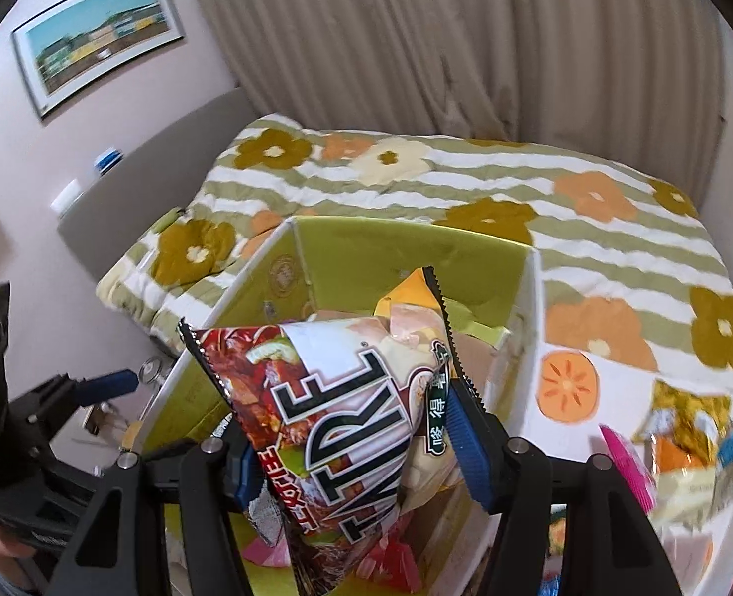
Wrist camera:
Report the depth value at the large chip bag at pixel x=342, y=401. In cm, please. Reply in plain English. The large chip bag at pixel x=342, y=401 is at a depth of 9cm.
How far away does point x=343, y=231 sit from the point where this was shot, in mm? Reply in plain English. Point x=343, y=231 appears at a camera distance of 297mm.
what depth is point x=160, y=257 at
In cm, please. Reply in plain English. Point x=160, y=257 lies at roughly 73cm from the camera.
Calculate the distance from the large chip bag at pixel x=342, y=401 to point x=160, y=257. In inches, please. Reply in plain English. The estimated distance from point x=160, y=257 to the large chip bag at pixel x=342, y=401 is 35in.
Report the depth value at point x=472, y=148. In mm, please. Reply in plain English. Point x=472, y=148 sits 913mm from the camera.
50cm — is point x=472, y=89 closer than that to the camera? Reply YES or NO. NO
